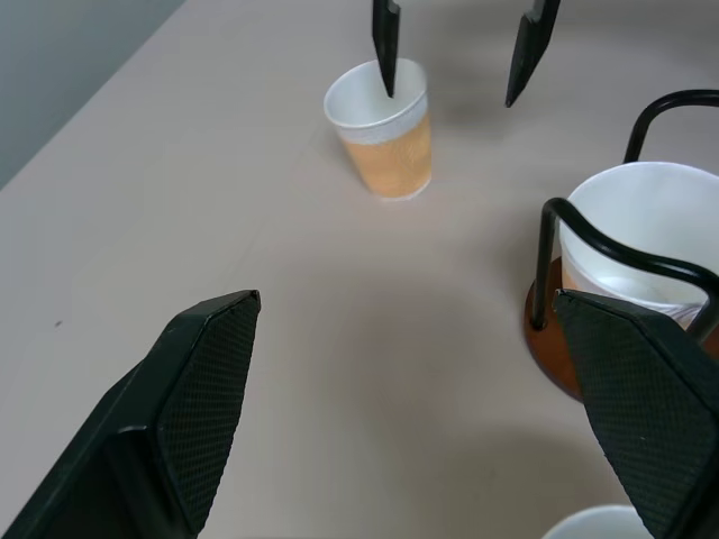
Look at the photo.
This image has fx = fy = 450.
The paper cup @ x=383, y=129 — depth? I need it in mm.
286 millimetres from the camera.
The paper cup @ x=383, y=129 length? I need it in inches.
It measures roughly 3.9 inches.
